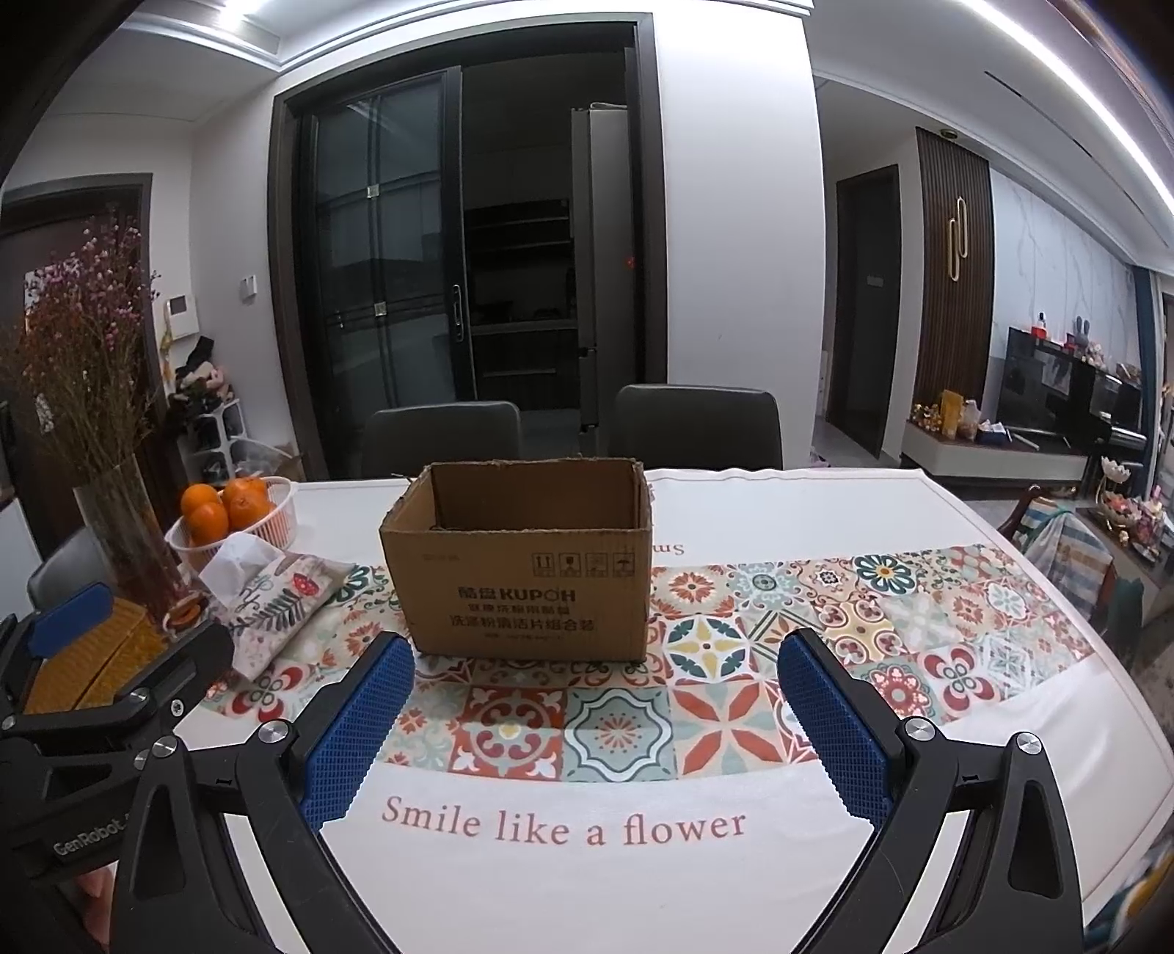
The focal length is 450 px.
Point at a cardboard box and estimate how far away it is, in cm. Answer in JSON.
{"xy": [507, 558], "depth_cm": 36.0}
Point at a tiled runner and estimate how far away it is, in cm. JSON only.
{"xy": [955, 630], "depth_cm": 39.4}
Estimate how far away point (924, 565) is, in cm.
51.3
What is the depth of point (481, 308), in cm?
325.8
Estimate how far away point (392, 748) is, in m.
0.324
